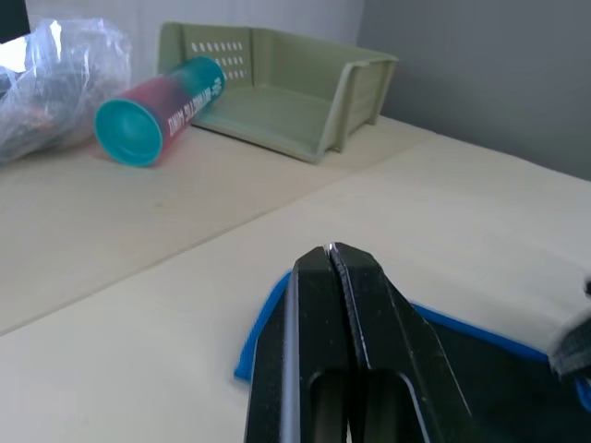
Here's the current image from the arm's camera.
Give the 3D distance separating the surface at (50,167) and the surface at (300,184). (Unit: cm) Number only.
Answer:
22.0
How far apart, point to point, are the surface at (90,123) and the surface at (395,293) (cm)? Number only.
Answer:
33.1
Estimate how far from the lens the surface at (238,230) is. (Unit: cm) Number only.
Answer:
27.2
